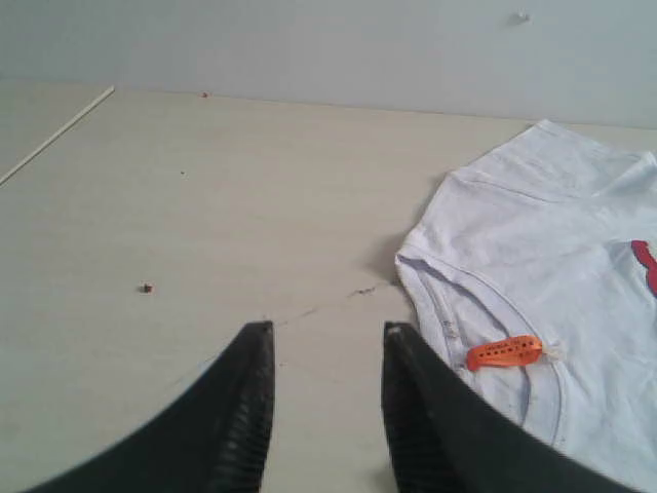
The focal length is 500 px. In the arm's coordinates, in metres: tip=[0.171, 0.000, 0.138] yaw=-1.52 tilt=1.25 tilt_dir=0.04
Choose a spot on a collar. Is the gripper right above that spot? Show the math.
Collar: at (452, 298)
Where the gripper would land: below the image
Gap right in the image ≈ 0.098 m
Gap up in the image ≈ 0.186 m
Image right, in the arm's axes = (cos(yaw), sin(yaw)) = (cos(-1.52), sin(-1.52)) = (0.051, -0.999)
Image up, in the arm's axes = (-sin(yaw), cos(yaw)) = (0.999, 0.051)
Move = gap right × image right + gap up × image up = 0.098 × (0.051, -0.999) + 0.186 × (0.999, 0.051) = (0.191, -0.088) m
New position = tip + move = (0.171, 0.000) + (0.191, -0.088) = (0.362, -0.088) m
Length of the move = √(0.191² + (-0.088)²) = 0.210 m
Lined up (within 0.02 m)? 0.210 ≥ 0.02, so no
